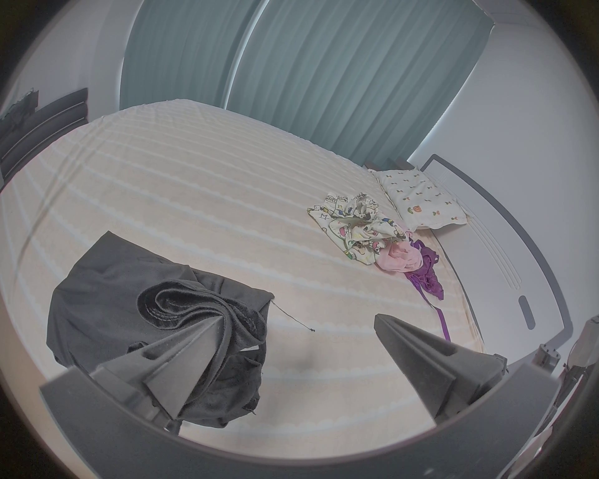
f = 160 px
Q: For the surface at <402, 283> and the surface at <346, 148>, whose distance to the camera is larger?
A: The surface at <346, 148>
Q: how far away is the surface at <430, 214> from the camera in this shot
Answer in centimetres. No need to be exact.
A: 71 centimetres
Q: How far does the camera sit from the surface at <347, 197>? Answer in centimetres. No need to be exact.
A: 58 centimetres
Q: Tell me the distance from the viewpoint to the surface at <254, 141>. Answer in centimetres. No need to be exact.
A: 66 centimetres
